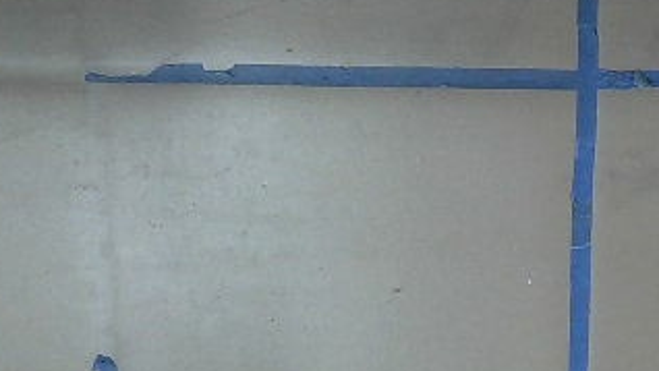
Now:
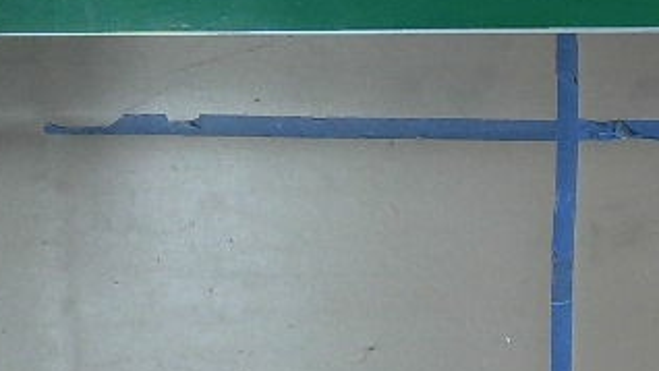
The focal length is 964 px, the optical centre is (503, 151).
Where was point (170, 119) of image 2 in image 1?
[207, 68]
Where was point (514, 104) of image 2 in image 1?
[537, 54]
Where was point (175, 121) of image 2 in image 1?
[211, 70]
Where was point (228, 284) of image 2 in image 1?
[261, 228]
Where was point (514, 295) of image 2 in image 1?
[535, 239]
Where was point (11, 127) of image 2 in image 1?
[54, 76]
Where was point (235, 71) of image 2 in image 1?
[268, 22]
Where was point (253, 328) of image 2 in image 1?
[285, 270]
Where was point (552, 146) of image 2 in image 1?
[572, 95]
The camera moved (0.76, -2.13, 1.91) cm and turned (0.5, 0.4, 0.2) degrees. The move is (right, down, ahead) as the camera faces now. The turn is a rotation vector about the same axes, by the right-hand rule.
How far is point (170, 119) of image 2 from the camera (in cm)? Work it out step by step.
In image 1: (207, 68)
Lens distortion: small
With the camera's turn undone = (207, 68) rotated by (-0.5, -0.4, -0.2) degrees = (200, 77)
Parallax in y = 77 − 119 = -42 px
Pixels from centre = 77 − 151 = -74 px
Depth = (focal length × move down − pixels from centre × move ahead) ÷ parallax = (964 × (-2.13) − (-74) × 1.91) ÷ (-42) = (-2053.32 − (-141.34)) ÷ (-42) = -1911.98 ÷ (-42) = 45.5 cm
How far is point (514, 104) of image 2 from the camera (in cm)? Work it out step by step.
In image 1: (537, 54)
Lens distortion: small
With the camera's turn undone = (537, 54) rotated by (-0.5, -0.4, -0.2) degrees = (530, 62)
Parallax in y = 62 − 104 = -42 px
Pixels from centre = 62 − 151 = -89 px
Depth = (focal length × move down − pixels from centre × move ahead) ÷ parallax = (964 × (-2.13) − (-89) × 1.91) ÷ (-42) = (-2053.32 − (-169.99)) ÷ (-42) = -1883.33 ÷ (-42) = 44.8 cm
